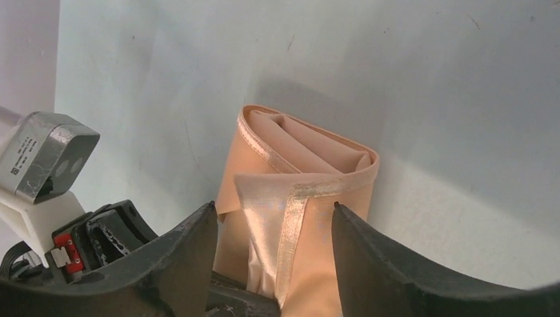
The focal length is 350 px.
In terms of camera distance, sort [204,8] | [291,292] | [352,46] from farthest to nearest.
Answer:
[204,8], [291,292], [352,46]

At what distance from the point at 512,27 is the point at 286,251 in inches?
5.49

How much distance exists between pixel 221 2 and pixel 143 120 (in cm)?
12.7

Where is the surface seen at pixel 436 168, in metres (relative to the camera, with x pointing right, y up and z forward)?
(0.071, -0.005, 0.156)

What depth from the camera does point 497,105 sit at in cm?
13.9

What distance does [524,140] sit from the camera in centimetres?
13.5

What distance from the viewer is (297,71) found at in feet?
0.640

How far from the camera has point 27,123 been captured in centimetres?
17.2

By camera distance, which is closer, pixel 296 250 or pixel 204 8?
pixel 296 250

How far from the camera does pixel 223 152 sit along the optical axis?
24.1 cm

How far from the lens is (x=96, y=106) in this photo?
13.59 inches

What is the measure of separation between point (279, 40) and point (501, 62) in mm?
112

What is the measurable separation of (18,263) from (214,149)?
0.131 meters

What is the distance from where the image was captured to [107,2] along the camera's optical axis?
0.309m

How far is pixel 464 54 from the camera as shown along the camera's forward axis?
0.144m

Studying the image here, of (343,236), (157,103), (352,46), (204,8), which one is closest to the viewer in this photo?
(343,236)

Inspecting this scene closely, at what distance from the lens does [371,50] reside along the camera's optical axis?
0.551 ft

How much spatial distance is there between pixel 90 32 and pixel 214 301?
286 mm

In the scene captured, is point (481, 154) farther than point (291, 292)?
No

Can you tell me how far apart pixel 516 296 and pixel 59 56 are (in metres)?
0.457

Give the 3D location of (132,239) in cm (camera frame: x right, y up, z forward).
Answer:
(-8.4, -4.6, 19.4)

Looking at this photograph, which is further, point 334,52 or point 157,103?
point 157,103

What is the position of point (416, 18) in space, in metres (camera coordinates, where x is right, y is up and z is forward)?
(0.060, 0.061, 0.154)
